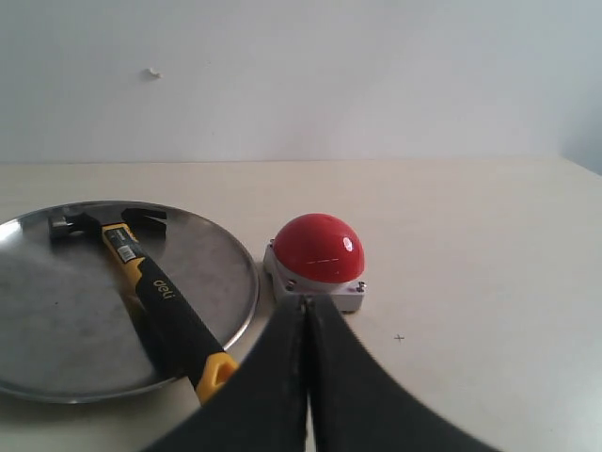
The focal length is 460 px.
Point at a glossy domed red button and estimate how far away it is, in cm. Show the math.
Pixel: (316, 245)
Edge pixels: (274, 248), (362, 248)
Apparent size = 362 − 274 = 88 px
True size ≈ 8.8 cm
Depth = focal length × true size ÷ apparent size = 460 × 8.8 ÷ 88 = 46.0 cm
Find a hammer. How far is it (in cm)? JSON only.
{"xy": [208, 366], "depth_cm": 31.0}
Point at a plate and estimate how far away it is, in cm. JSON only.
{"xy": [76, 344], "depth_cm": 35.6}
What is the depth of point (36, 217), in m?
0.461
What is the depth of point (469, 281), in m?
0.536
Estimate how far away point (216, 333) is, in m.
0.385
